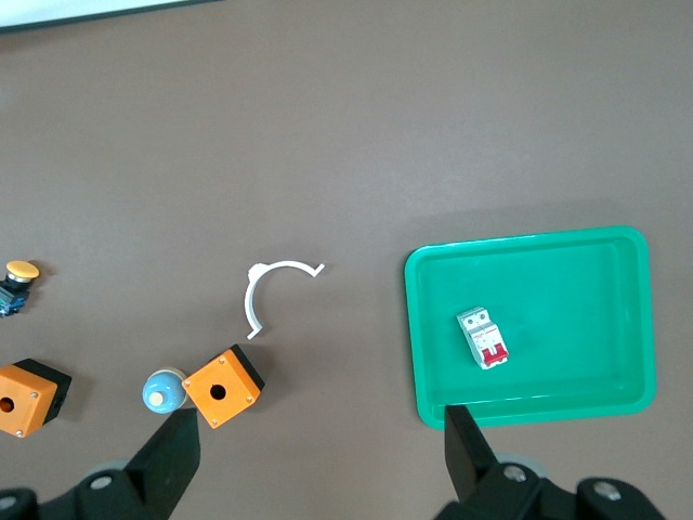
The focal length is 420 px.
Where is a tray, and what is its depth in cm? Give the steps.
Pixel: (566, 297)
Edges: (411, 340), (651, 317)
Span in pixels = √((651 - 411)² + (340 - 317)²) = 241 px
True span ≈ 32.8 cm
Depth = focal length × true span / span in pixels = 420 × 32.8 / 241 = 57.2 cm
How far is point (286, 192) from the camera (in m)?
0.601
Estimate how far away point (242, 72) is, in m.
0.590
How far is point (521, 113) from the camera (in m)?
0.580
